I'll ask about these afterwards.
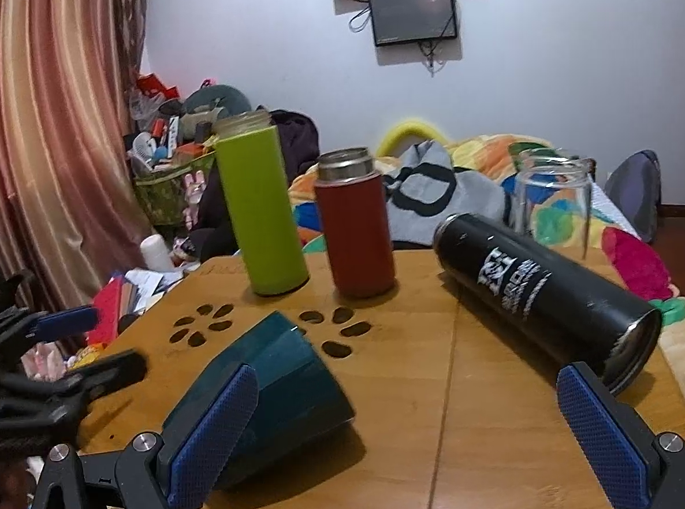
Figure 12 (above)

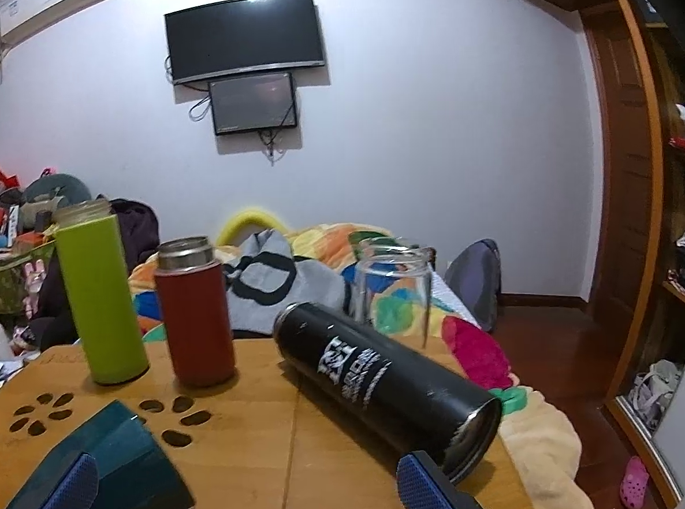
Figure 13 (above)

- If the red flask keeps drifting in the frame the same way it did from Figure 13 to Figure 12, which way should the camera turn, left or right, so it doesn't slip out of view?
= right
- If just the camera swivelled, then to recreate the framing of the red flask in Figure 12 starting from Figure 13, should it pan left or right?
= left
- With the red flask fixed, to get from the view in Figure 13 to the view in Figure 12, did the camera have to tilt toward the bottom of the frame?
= yes
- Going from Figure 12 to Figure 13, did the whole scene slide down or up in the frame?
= down
